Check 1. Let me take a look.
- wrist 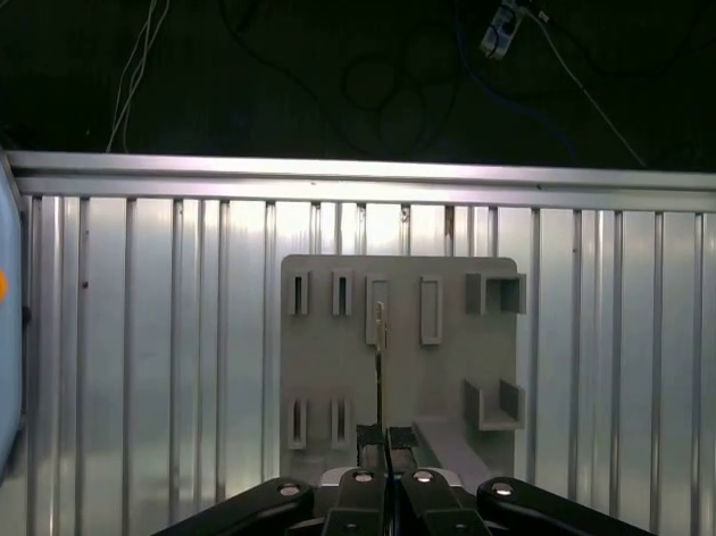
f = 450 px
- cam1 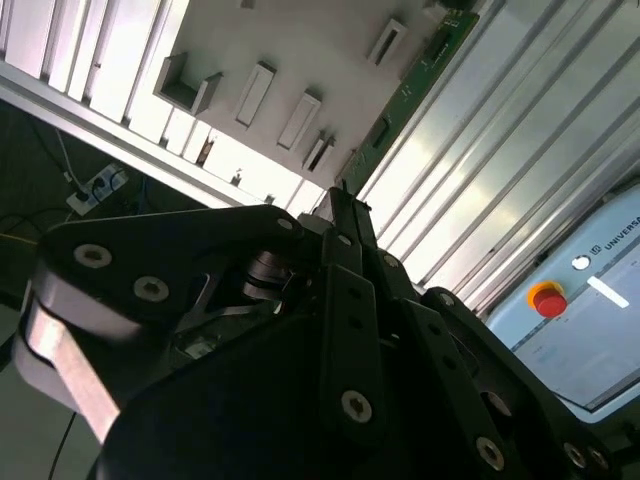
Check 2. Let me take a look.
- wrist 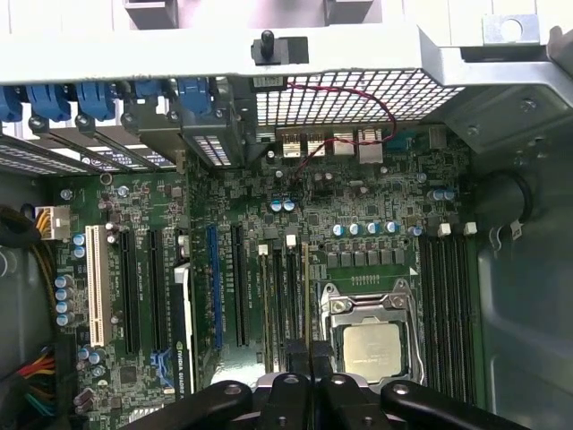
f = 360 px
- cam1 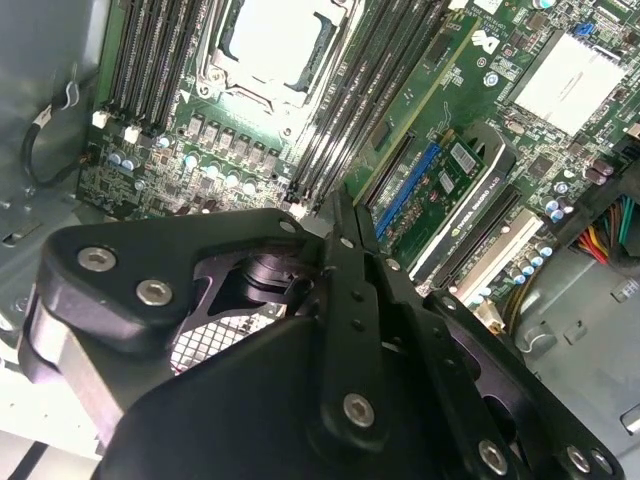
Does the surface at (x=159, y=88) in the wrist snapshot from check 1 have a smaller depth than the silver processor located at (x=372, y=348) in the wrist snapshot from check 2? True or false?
false
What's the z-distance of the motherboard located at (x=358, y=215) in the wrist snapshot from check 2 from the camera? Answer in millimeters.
274 mm
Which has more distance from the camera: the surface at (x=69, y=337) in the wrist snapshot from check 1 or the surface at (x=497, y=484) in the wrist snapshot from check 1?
the surface at (x=69, y=337) in the wrist snapshot from check 1
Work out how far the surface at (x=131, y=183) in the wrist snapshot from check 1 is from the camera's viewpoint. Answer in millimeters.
386 mm
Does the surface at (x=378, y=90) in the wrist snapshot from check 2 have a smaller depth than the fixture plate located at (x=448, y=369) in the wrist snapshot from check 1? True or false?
true
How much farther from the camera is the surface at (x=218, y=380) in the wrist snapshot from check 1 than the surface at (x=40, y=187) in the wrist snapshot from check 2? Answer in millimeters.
133 mm
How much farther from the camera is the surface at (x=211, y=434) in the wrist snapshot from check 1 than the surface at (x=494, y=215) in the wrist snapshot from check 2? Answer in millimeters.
130 mm
